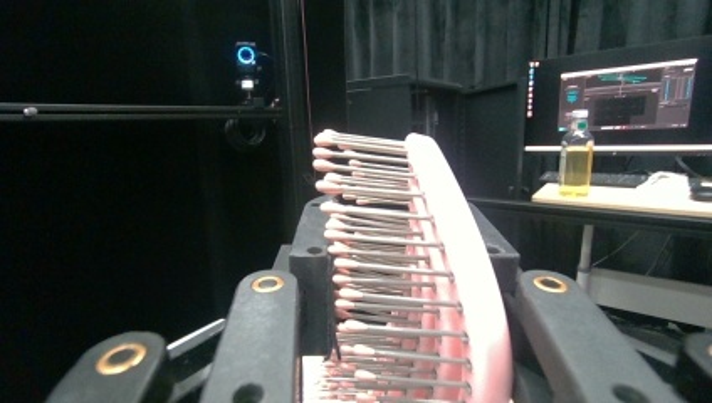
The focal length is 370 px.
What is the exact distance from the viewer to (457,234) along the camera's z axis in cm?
8.0

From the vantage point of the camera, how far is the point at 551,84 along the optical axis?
4.394 feet

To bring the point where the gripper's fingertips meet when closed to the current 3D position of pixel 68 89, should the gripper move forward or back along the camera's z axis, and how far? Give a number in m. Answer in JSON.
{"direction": "forward", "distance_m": 0.836}

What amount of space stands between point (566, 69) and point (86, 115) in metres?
1.514

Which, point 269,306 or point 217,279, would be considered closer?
point 269,306

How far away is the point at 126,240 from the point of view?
110.6 centimetres

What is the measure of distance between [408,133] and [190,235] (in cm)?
90.6

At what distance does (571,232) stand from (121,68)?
1.836 metres

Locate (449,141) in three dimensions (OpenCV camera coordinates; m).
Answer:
(0.471, -0.299, 1.829)

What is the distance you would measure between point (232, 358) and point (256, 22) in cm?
146.3

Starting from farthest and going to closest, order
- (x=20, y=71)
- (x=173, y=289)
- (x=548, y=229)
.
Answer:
(x=548, y=229) → (x=173, y=289) → (x=20, y=71)

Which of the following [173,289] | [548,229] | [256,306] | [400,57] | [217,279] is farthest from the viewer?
[400,57]

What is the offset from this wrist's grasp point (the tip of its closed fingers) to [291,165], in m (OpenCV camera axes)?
(-0.251, -0.144, 1.277)

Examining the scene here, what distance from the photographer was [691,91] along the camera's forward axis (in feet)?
3.693

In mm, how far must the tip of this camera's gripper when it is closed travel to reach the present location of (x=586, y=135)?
1131

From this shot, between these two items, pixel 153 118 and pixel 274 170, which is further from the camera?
pixel 274 170

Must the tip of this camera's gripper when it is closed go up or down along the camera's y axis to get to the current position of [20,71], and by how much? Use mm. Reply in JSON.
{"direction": "up", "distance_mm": 323}

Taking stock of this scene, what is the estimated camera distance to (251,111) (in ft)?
4.230

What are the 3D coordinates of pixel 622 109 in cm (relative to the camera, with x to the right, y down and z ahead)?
(90.4, -31.0, 122.6)

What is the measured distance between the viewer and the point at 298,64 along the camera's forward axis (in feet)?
4.414

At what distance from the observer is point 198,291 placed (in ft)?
4.277

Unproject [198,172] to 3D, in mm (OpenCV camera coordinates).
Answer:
(-535, -101, 1247)

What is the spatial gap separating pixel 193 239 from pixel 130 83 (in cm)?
52.9

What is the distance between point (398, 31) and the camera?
2.065 metres

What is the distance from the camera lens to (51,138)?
933 millimetres

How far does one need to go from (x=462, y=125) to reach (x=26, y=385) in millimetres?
1863

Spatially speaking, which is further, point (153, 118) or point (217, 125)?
point (217, 125)
